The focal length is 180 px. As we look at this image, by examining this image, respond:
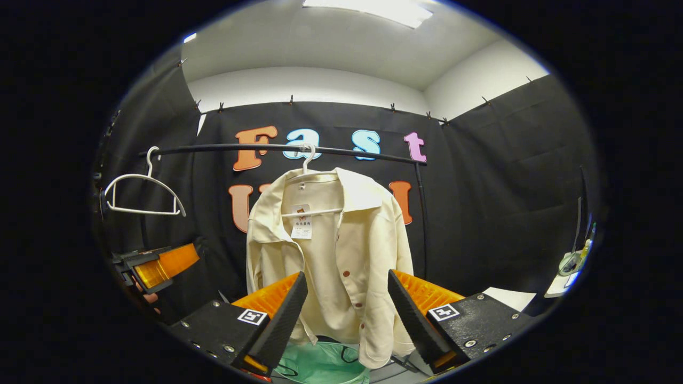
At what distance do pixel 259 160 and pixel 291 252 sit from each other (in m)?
0.79

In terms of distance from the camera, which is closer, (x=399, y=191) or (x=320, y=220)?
(x=320, y=220)

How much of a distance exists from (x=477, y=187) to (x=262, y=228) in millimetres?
1539

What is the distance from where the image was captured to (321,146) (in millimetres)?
1056

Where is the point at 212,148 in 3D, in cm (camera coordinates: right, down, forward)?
(-32.7, -13.5, 32.4)

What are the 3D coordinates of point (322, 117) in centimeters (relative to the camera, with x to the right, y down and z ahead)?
(-14.7, -63.8, 110.6)

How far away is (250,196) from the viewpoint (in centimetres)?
90.7

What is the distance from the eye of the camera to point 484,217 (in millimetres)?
1036

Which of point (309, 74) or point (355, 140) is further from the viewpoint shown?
point (309, 74)

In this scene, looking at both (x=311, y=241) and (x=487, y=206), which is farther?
(x=487, y=206)

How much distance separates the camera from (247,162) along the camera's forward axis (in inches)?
36.21

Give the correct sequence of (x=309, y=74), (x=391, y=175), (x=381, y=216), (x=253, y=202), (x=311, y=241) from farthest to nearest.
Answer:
(x=309, y=74) > (x=391, y=175) > (x=253, y=202) > (x=311, y=241) > (x=381, y=216)

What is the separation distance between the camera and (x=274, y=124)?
3.359 ft

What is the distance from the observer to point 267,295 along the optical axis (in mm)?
100

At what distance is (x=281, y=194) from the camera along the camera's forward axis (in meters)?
0.41

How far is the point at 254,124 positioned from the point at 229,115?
0.26 meters

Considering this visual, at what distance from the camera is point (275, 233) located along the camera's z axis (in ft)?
1.24

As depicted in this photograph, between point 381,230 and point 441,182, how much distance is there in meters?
1.18

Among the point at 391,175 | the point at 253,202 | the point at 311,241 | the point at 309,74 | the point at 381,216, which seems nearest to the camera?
the point at 381,216

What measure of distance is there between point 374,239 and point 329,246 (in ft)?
0.42

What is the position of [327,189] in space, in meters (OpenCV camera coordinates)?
(-0.036, -0.019, 0.418)

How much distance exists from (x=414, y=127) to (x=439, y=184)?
0.59 meters

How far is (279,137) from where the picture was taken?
3.325 ft
